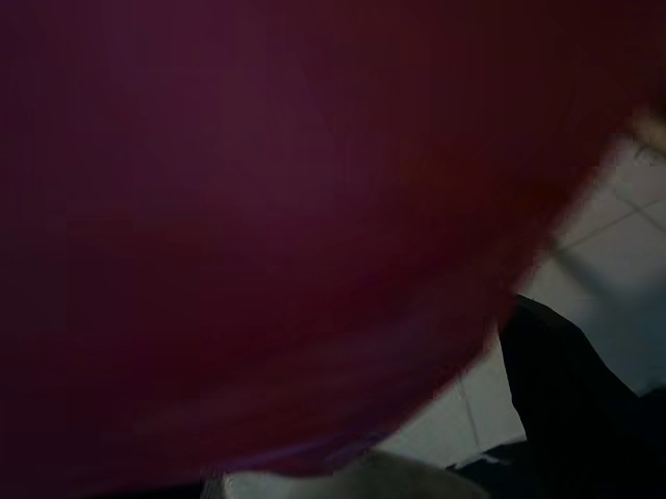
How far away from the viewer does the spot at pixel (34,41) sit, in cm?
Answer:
The depth is 8.9cm.
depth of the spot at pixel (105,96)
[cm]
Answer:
Roughly 8.9cm.
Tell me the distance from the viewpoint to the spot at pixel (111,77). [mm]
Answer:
89mm from the camera.
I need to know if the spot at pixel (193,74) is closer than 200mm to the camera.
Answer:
Yes.
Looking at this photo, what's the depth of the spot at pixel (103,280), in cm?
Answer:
7.8cm.
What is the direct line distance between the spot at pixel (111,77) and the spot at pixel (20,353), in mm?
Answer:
roughly 58mm
